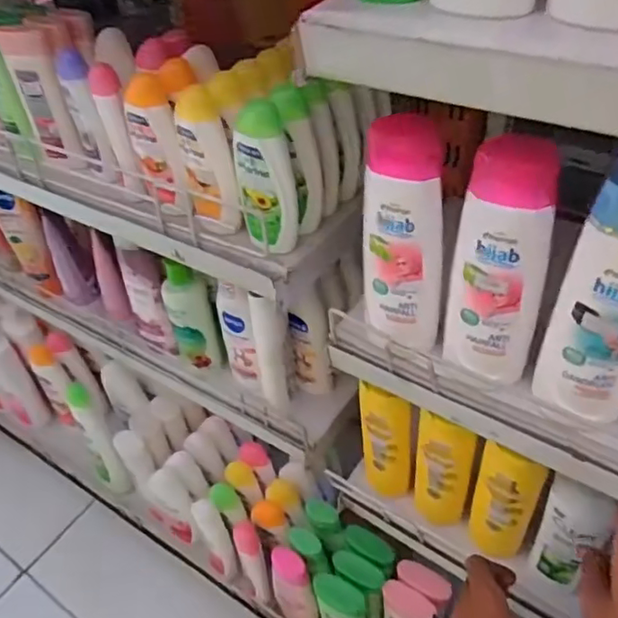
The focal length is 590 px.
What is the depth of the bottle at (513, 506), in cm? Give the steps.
Edge pixels: (520, 455), (483, 553)
True span: about 9.6 cm
Apparent span = sqrt((520 - 483)^2 + (553 - 455)^2) = 105 px
Distance from the camera = focal length * true span / apparent span = 590 * 9.6 / 105 = 53.9 cm
